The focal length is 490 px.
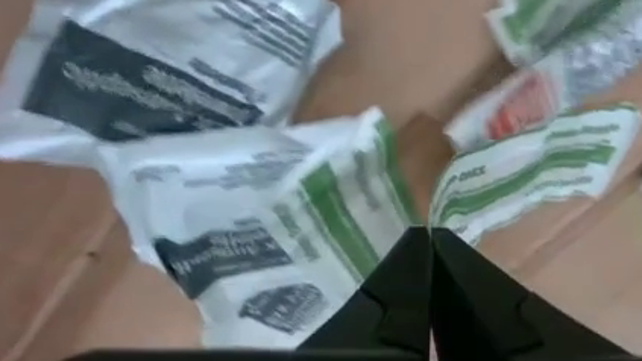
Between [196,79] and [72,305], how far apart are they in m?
0.070

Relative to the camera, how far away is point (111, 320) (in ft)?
0.430

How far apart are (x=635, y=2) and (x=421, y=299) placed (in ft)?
0.285

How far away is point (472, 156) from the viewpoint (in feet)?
0.406

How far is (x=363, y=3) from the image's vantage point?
91 mm

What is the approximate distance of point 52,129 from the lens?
8.8cm

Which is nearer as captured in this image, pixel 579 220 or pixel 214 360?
pixel 214 360

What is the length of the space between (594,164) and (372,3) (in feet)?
0.303

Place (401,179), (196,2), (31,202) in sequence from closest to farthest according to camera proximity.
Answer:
1. (196,2)
2. (31,202)
3. (401,179)

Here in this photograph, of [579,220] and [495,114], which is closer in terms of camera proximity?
[495,114]

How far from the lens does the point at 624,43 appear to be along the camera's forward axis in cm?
11.0

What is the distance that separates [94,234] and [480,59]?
0.301ft

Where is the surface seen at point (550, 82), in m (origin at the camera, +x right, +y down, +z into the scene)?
(0.055, -0.024, 0.112)

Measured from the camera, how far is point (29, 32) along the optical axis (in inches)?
3.11

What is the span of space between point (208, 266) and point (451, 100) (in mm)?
67

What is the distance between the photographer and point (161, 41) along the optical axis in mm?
82

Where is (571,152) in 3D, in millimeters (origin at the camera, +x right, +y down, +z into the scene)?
(72, -8, 133)

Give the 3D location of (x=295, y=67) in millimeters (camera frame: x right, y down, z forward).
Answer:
(-4, -21, 90)

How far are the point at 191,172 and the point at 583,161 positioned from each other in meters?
0.110

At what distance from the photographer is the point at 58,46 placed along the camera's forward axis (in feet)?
0.262

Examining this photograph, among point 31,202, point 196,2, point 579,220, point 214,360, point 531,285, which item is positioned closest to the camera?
point 214,360

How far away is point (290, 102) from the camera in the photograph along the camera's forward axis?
3.78 inches

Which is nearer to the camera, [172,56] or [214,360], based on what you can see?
[214,360]
